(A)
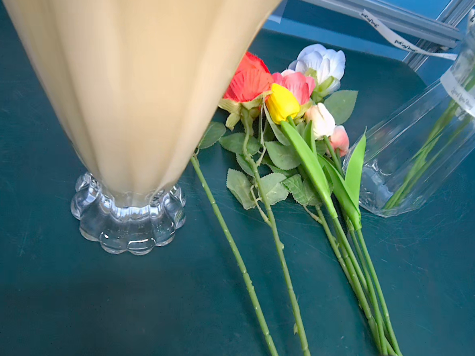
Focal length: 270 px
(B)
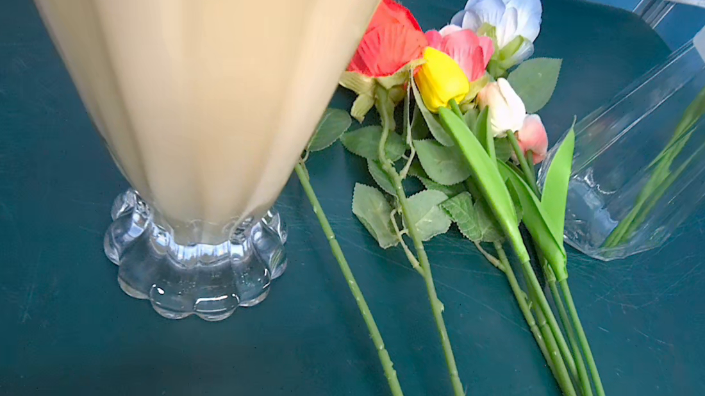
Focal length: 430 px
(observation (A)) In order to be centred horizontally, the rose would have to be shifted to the left.
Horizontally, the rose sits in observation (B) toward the right.
